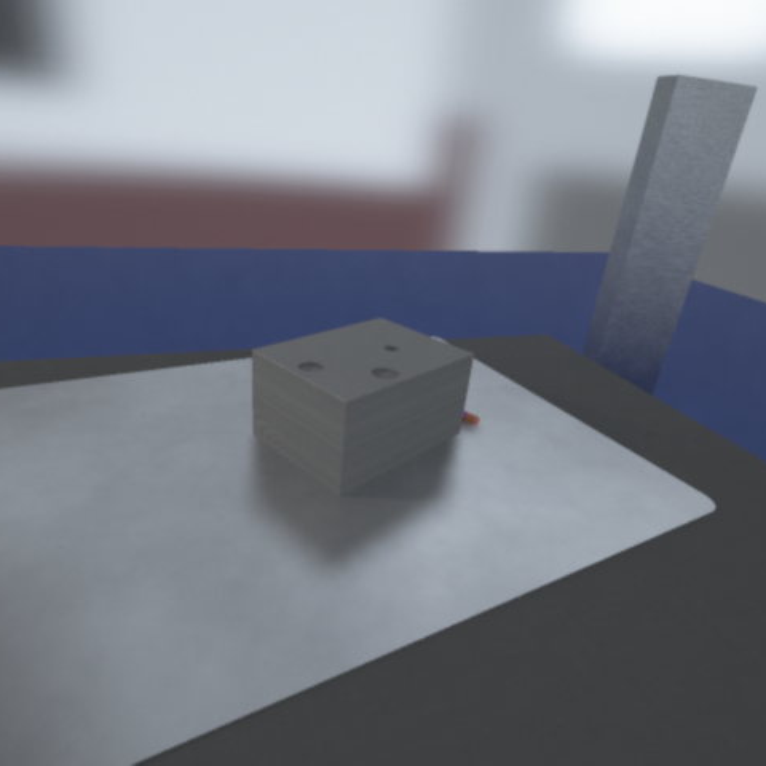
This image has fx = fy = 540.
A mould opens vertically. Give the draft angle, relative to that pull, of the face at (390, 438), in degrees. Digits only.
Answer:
0
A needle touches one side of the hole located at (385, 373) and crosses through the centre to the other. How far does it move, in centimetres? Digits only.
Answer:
2
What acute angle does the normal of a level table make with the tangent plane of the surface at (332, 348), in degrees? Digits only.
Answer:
90
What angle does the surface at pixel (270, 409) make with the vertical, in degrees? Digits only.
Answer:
0
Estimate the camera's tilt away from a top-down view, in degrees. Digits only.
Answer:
65
